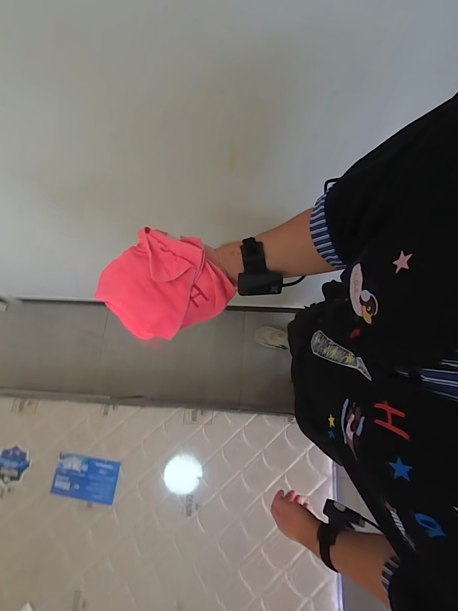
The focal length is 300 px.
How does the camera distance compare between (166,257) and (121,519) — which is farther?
(121,519)

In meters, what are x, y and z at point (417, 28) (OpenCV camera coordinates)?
(0.230, -0.338, 0.364)

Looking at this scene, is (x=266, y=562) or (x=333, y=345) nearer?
(x=333, y=345)

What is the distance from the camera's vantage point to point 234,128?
553 mm

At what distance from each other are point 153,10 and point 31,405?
1348 mm

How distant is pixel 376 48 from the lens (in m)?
0.396

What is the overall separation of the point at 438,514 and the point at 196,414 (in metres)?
0.992

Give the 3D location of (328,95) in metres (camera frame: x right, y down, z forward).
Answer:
(0.159, -0.336, 0.475)

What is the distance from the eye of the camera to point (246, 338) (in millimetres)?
1917

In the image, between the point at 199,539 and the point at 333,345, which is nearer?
the point at 333,345

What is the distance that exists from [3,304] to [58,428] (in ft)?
3.582

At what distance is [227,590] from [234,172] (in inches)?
50.39

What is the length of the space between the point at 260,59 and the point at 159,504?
1281 millimetres

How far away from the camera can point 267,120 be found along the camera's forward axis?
0.531 meters

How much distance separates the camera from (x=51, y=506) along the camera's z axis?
110.3 centimetres

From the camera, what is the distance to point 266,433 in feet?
3.628

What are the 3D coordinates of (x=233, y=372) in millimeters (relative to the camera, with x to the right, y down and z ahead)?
(28, 453, 2015)

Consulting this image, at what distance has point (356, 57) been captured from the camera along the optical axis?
0.409 metres

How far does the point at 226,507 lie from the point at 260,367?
95.1 cm

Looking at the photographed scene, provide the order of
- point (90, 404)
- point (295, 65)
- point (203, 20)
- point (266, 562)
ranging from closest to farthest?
point (203, 20) < point (295, 65) < point (266, 562) < point (90, 404)

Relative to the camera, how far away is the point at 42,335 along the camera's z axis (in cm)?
197.7

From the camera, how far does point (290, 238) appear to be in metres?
0.471

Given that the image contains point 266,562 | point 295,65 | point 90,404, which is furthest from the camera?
point 90,404
